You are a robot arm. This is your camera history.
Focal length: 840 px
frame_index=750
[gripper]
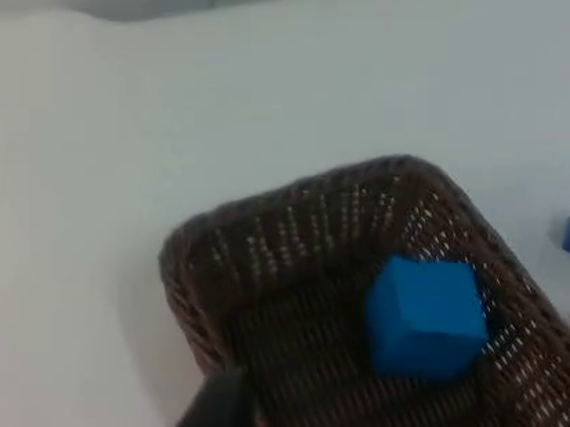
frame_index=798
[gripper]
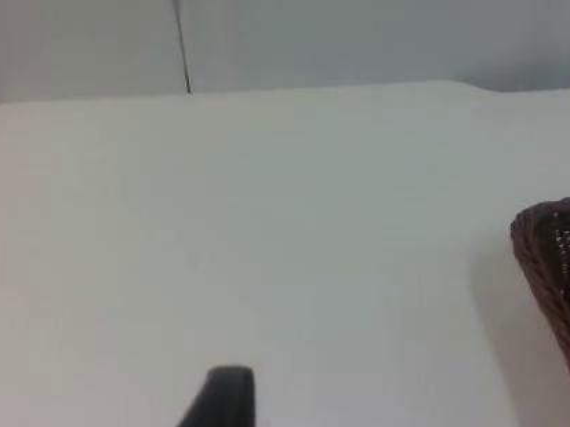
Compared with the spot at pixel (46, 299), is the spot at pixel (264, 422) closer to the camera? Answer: Yes.
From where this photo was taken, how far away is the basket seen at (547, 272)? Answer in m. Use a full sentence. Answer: In camera coordinates, the basket seen at (547, 272) has a depth of 0.556 m.
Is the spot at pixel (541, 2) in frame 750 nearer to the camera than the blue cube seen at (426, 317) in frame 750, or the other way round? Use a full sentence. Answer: For the blue cube seen at (426, 317) in frame 750 versus the spot at pixel (541, 2) in frame 750, closer to the camera is the blue cube seen at (426, 317) in frame 750.
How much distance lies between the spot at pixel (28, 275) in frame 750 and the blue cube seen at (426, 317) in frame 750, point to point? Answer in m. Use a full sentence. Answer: Between the spot at pixel (28, 275) in frame 750 and the blue cube seen at (426, 317) in frame 750, the distance is 0.242 m.
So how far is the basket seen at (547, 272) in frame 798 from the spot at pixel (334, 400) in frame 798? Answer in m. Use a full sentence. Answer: The straight-line distance between the basket seen at (547, 272) in frame 798 and the spot at pixel (334, 400) in frame 798 is 0.162 m.
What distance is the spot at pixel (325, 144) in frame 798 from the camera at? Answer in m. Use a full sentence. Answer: Judging by eye, the spot at pixel (325, 144) in frame 798 is 0.782 m from the camera.
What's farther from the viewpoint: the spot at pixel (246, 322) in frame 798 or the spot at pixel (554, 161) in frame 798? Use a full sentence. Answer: Ranking the spot at pixel (246, 322) in frame 798 and the spot at pixel (554, 161) in frame 798 by depth, the farther comes out as the spot at pixel (554, 161) in frame 798.
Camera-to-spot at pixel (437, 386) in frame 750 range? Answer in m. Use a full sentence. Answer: The distance between the lens and the spot at pixel (437, 386) in frame 750 is 0.502 m.
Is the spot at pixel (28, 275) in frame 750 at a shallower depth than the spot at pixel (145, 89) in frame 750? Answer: Yes.
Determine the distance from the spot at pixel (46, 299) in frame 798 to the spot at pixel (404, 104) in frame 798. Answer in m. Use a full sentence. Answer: Between the spot at pixel (46, 299) in frame 798 and the spot at pixel (404, 104) in frame 798, the distance is 0.391 m.
